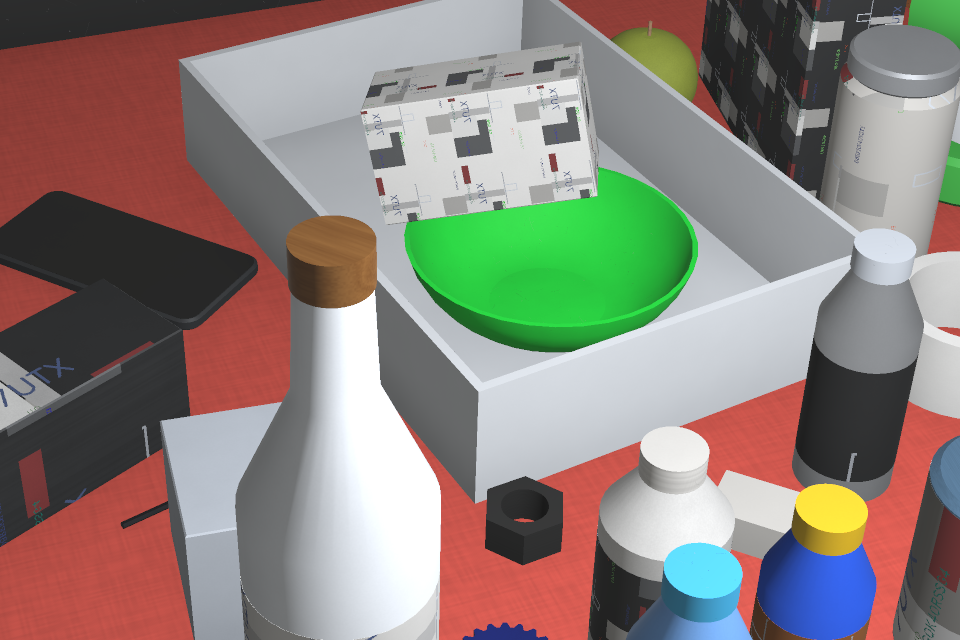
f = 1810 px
**How far is the bottle at <817, 572> from me, looking through this camera? Report lengths in millimetres. A rough figure will do.**
755 millimetres

**Of the surface at <817, 408> and the bowl at <558, 266>, which has the smaller depth?**
The surface at <817, 408>

**I'm trying to tell which is farther from the camera, the phone at <124, 257> or the surface at <575, 409>.**
The phone at <124, 257>

**What's the distance from my viewpoint to the surface at <949, 44>? Report lengths in millimetres. A rough figure will do.**
1046 millimetres

**Of the surface at <439, 132> and the surface at <402, 566>, which lies nearer to the camera?**
The surface at <402, 566>

**Estimate, in the real 3D scene, the distance from the phone at <124, 257> to the bowl at <558, 266>. Report lengths in millimetres. A rough figure will do.**
263 millimetres

**Are the camera and the surface at <493, 304> separated by more than 2000 millimetres? (yes/no)**
No

